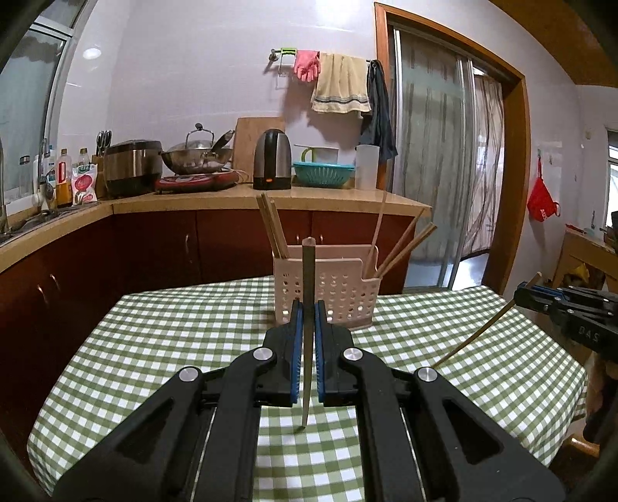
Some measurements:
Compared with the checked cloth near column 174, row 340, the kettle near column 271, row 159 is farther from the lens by 0.442 metres.
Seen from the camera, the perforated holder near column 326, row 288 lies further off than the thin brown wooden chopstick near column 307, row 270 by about 0.266 metres.
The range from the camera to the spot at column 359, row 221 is 0.737 metres.
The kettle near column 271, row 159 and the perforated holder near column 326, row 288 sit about 0.581 metres from each other.
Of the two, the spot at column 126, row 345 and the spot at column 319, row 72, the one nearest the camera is the spot at column 126, row 345.
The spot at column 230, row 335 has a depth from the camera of 0.379 metres.
